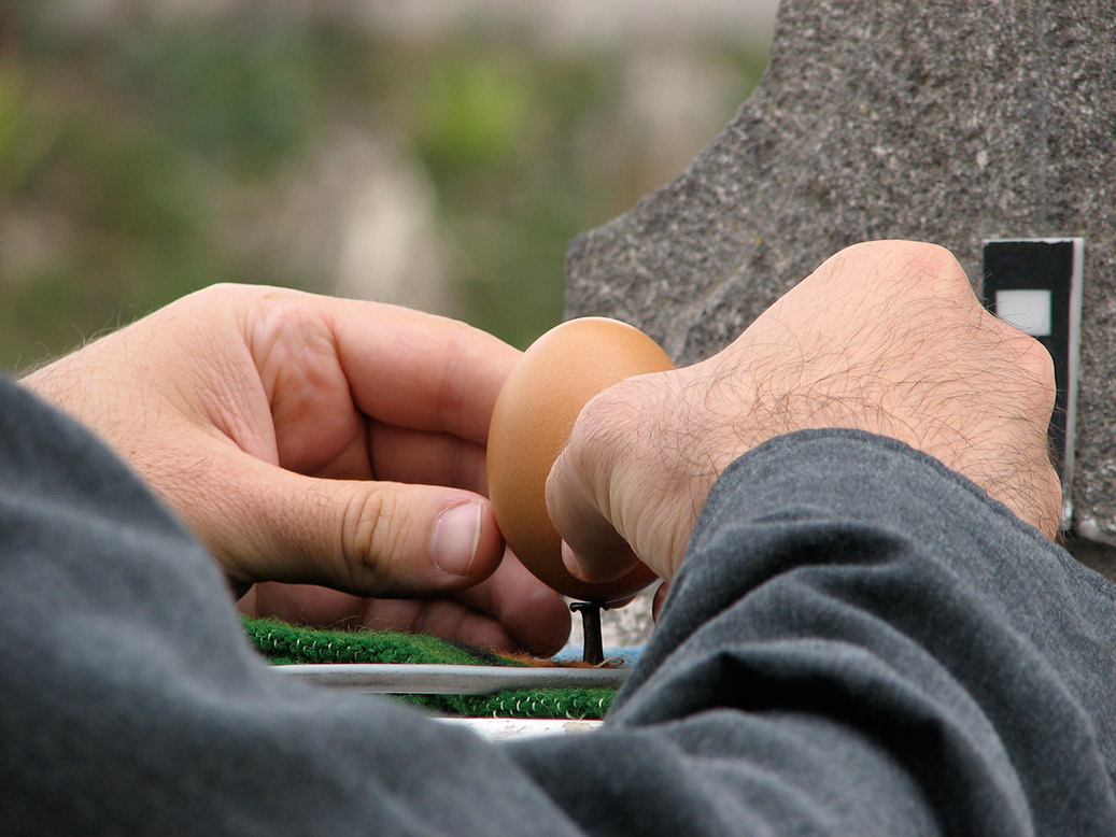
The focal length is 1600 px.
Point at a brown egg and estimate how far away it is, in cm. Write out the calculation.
Position in the image: (548, 430)
Endpoints: (535, 573), (579, 320)
Apparent size = sqrt((579 - 535)^2 + (573 - 320)^2) = 257 px
Actual size ≈ 5.2 cm
Depth = focal length * actual size / apparent size = 1600 * 5.2 / 257 = 32.4 cm
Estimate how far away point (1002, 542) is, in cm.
23.7
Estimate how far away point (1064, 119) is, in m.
0.36
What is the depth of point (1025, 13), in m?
0.36
